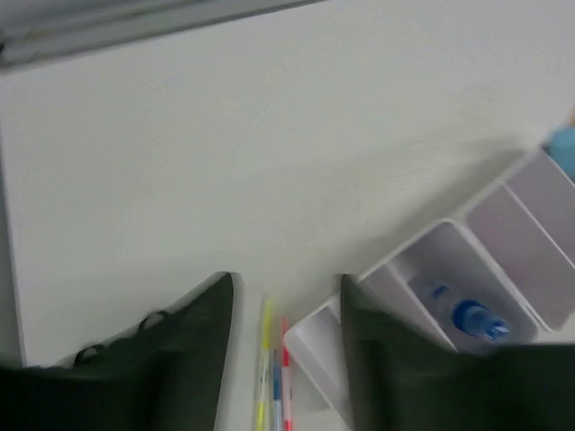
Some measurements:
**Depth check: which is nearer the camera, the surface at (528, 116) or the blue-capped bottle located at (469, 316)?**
The blue-capped bottle located at (469, 316).

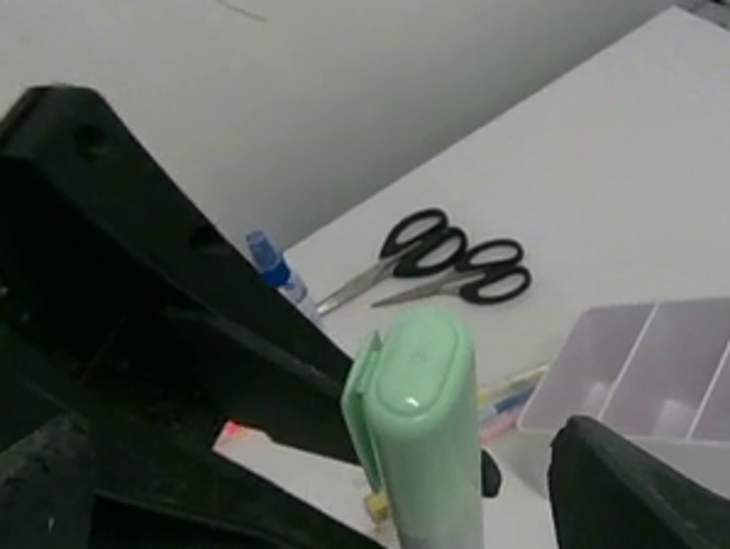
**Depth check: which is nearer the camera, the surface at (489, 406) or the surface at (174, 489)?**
The surface at (174, 489).

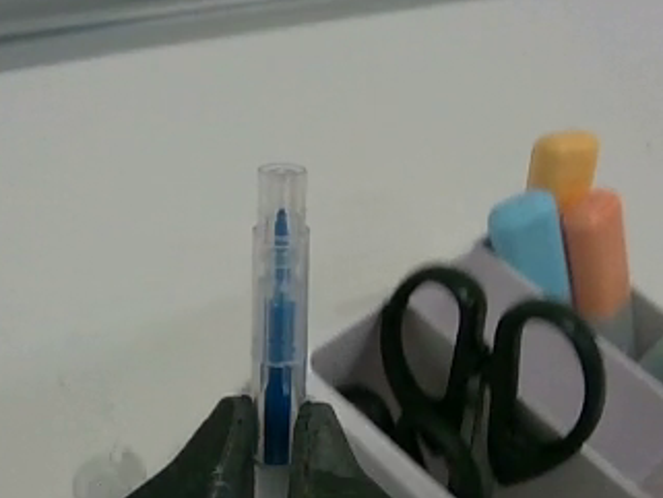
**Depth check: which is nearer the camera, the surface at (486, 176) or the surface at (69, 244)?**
The surface at (69, 244).

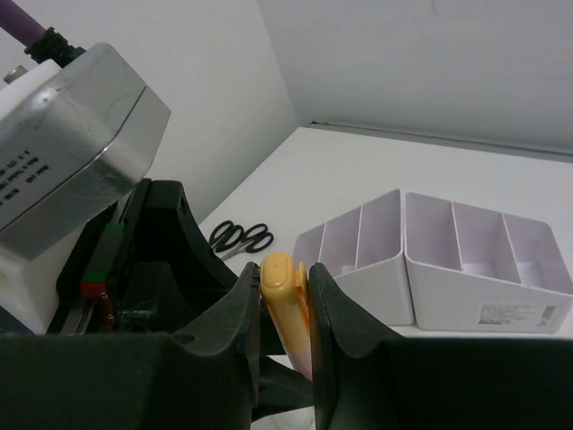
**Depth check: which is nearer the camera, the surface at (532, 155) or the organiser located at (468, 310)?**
The organiser located at (468, 310).

